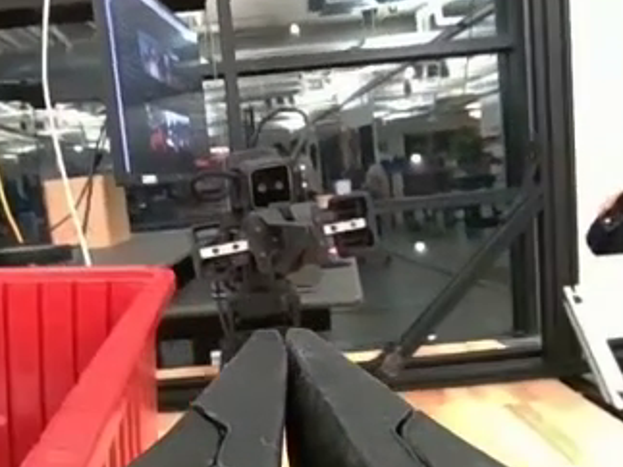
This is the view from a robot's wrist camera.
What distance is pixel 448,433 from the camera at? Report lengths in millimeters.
69 mm

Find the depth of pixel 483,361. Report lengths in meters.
0.825 m

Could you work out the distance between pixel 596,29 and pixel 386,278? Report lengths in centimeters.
316.1 cm

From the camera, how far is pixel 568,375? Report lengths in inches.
31.3 in

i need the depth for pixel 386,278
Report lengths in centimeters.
388.8 cm

